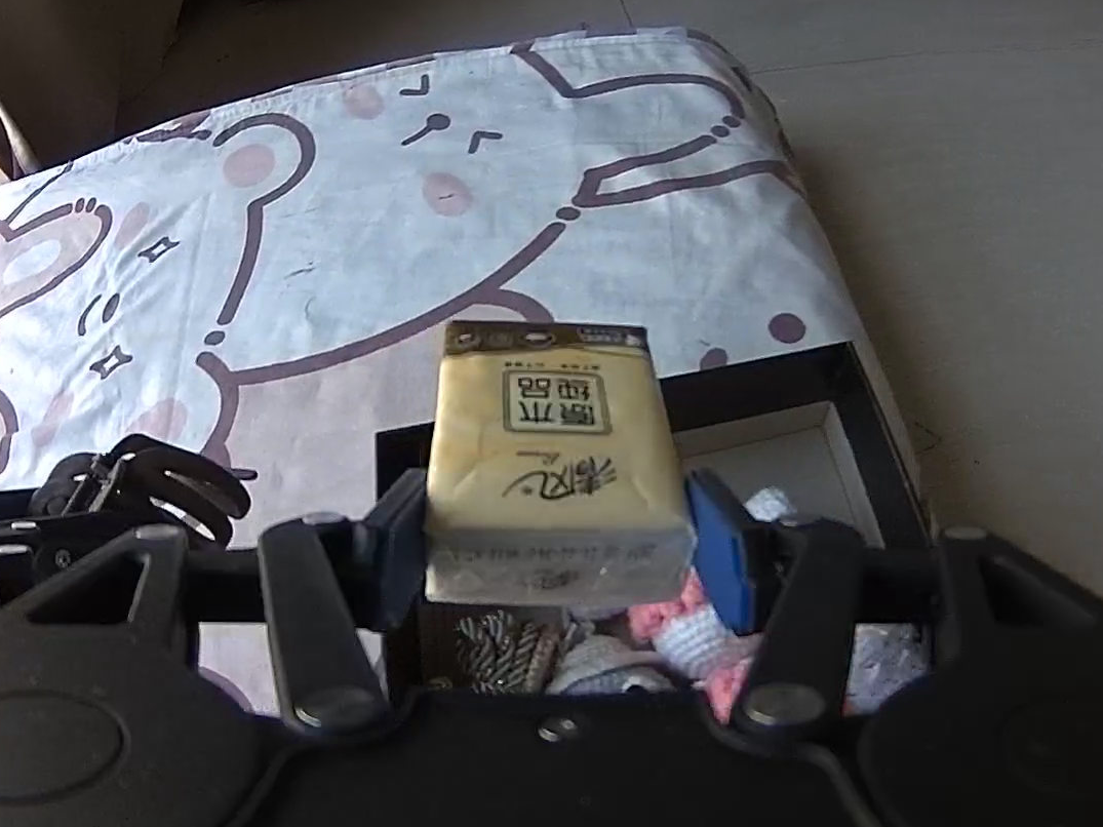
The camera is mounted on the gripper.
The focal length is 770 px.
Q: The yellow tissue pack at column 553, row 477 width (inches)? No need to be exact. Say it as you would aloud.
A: Two inches.
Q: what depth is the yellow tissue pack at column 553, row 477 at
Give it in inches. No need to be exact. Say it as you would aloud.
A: Five inches.
